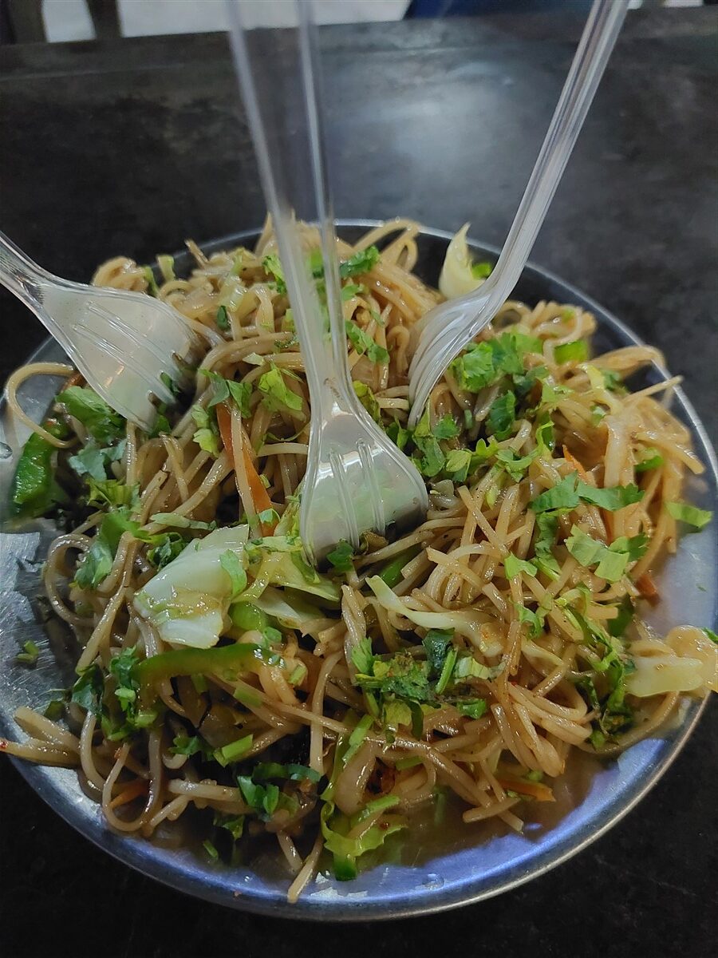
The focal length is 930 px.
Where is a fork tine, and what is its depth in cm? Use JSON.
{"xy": [124, 361], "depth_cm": 26.7}
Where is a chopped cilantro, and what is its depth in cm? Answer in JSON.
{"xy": [585, 493], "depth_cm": 26.4}
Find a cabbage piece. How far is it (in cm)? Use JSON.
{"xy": [193, 590], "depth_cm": 24.2}
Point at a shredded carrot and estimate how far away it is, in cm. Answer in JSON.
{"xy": [248, 468], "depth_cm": 26.2}
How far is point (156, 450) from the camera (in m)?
0.277
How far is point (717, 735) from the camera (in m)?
0.299
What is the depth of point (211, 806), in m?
0.245
